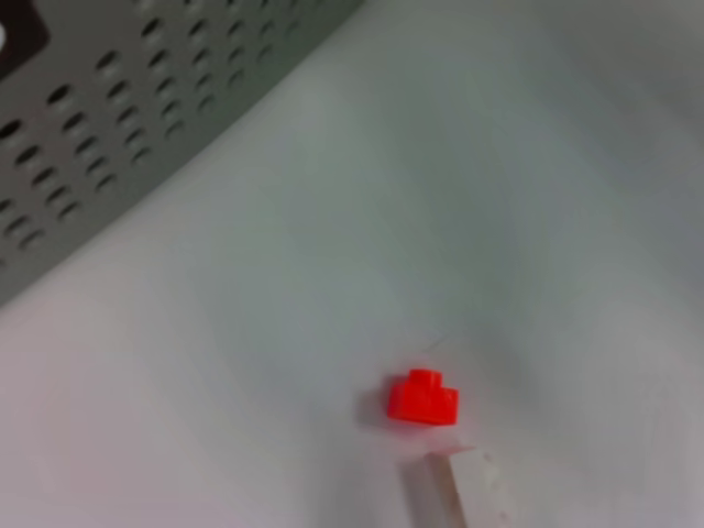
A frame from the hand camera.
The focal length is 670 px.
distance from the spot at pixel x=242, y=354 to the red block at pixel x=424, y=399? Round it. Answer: roughly 0.05 m
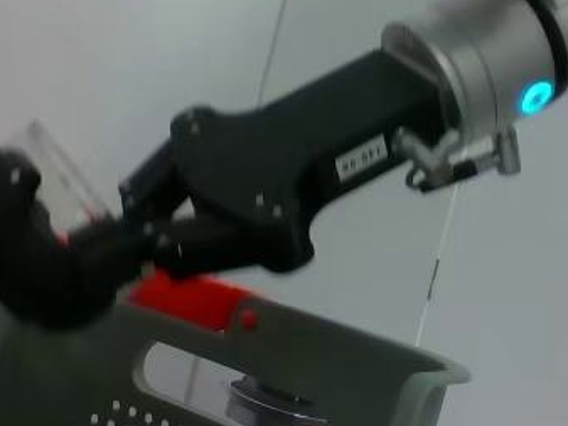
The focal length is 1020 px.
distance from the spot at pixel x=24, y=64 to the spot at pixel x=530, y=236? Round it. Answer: roughly 0.57 m
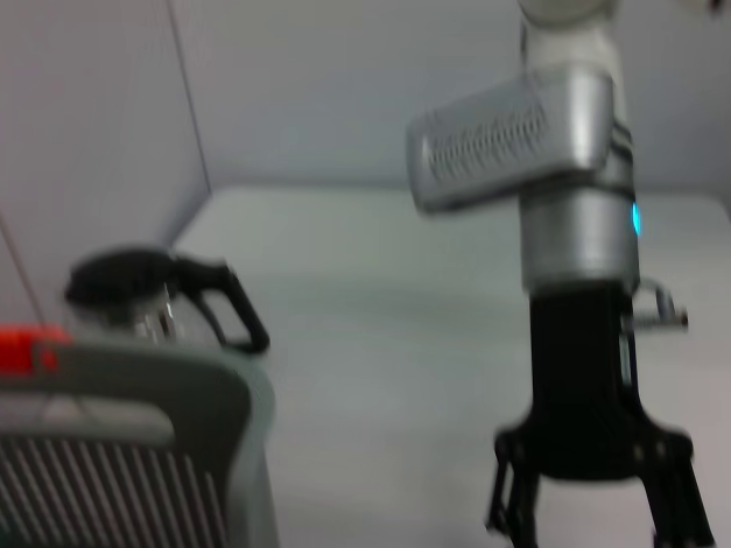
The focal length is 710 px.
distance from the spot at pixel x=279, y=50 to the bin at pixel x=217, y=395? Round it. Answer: roughly 0.54 m
